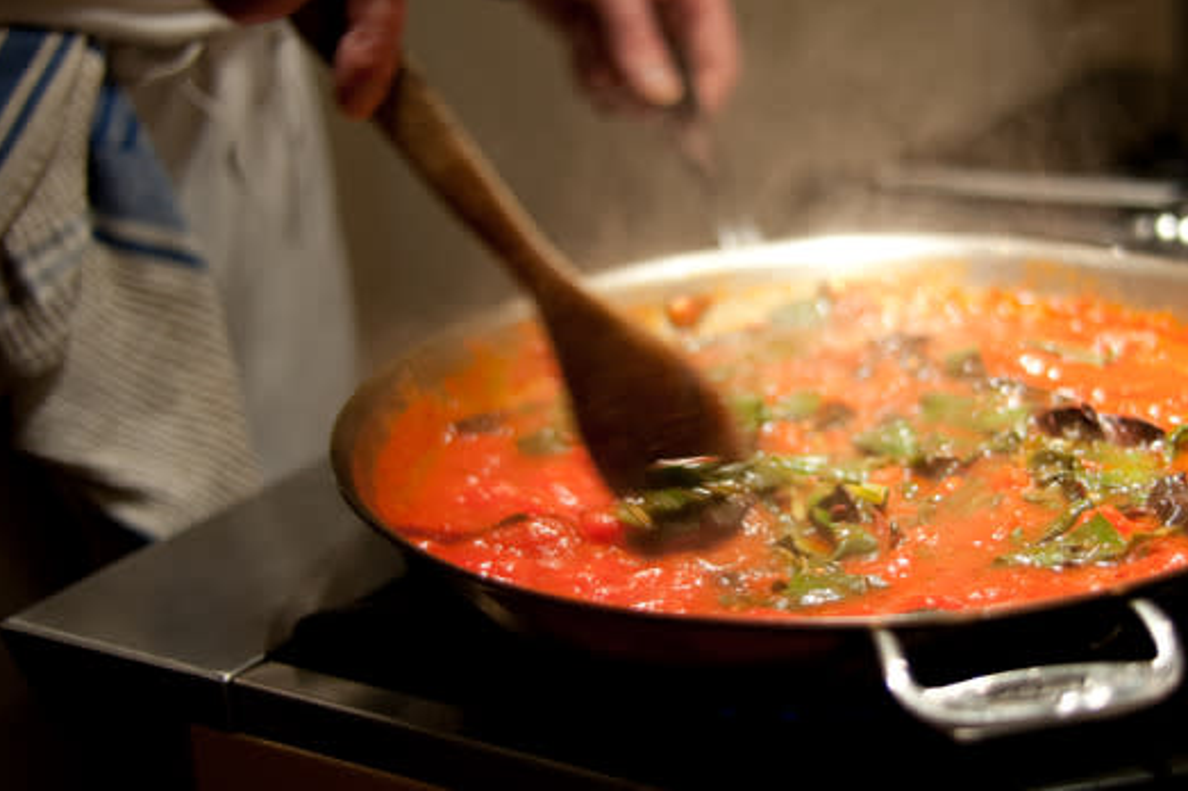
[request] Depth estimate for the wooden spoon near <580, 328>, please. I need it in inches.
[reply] 24.9
